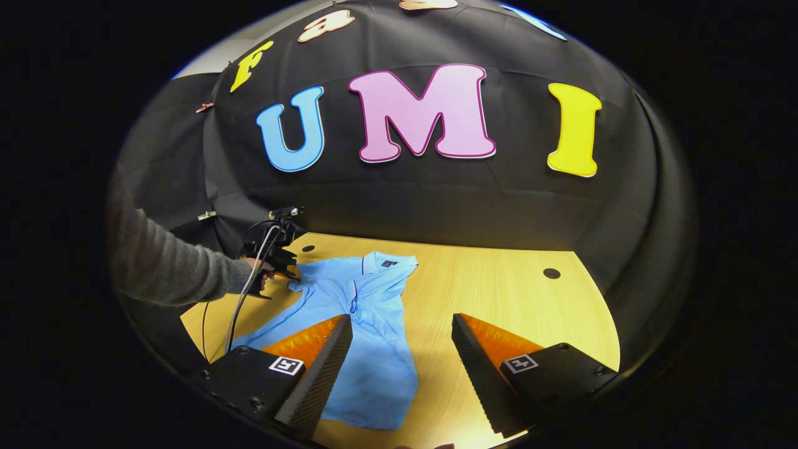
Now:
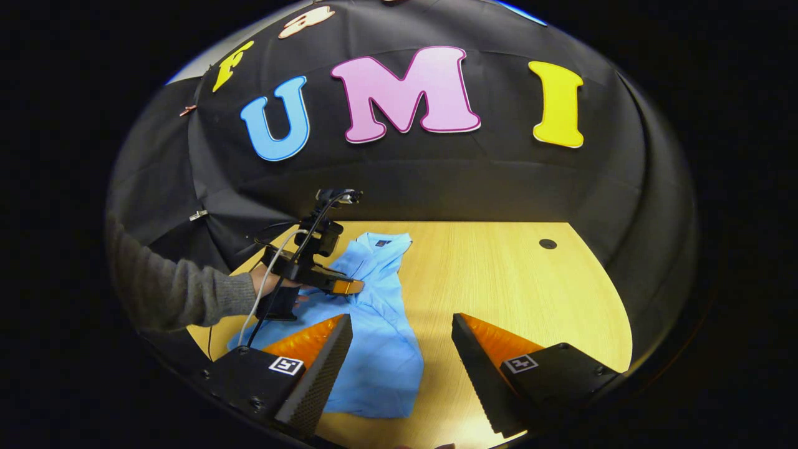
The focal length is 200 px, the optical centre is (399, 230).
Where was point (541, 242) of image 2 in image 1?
[545, 271]
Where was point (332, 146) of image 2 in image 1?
[345, 162]
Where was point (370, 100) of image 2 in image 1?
[386, 118]
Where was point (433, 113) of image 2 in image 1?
[449, 136]
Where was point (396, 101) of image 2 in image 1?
[412, 122]
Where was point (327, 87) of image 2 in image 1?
[344, 101]
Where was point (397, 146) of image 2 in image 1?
[410, 169]
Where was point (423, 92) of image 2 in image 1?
[440, 114]
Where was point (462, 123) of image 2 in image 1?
[477, 149]
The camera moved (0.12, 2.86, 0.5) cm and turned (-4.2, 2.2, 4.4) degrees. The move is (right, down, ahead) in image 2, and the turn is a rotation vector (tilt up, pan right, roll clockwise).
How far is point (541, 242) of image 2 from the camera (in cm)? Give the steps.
Match in image 1: (545, 271)
Lens distortion: too large to triangulate
Depth by eye ≈ 44.0 cm
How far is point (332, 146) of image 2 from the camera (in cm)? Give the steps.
Match in image 1: (345, 162)
Lens distortion: too large to triangulate
Depth by eye ≈ 53.1 cm
